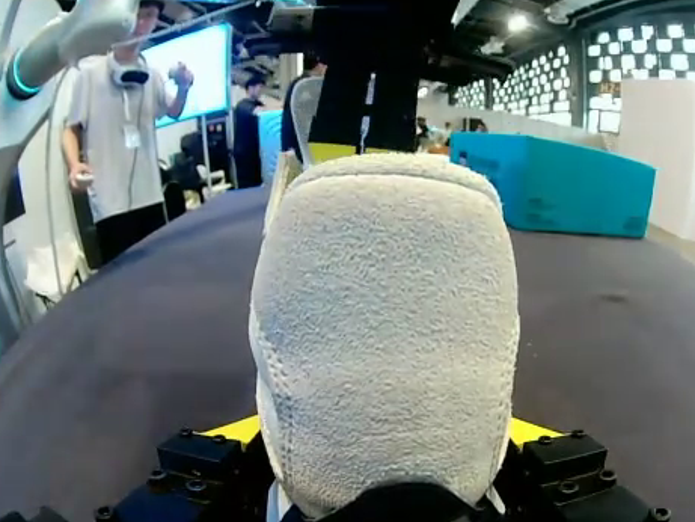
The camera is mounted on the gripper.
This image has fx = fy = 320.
Query: Taking 80mm as the threshold, is pixel <249, 44> beyond it from the camera? Answer yes or no.
Result: yes
Query: Let me know whether pixel <254, 205> is farther from the camera than 1000mm. Answer yes or no.
Result: no
Query: Find the distance between pixel <171, 202> and the camera.
Result: 3026mm
Query: Identify whichever of pixel <519, 138> and pixel <306, 450> lies farther from the camera.
Result: pixel <519, 138>
Query: Guess how far pixel <543, 88> is from the lens.
Result: 4884mm
Query: What's the camera's distance to pixel <615, 144>?
Result: 3764mm
